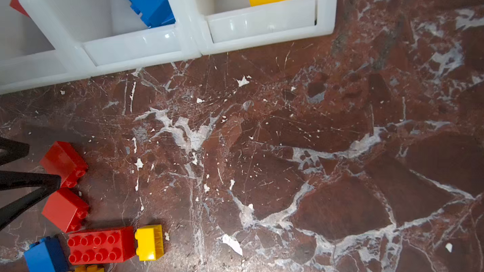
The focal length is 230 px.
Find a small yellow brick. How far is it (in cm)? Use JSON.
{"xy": [148, 237], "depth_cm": 23.8}
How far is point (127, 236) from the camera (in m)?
0.248
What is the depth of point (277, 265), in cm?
23.3
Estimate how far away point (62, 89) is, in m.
0.272
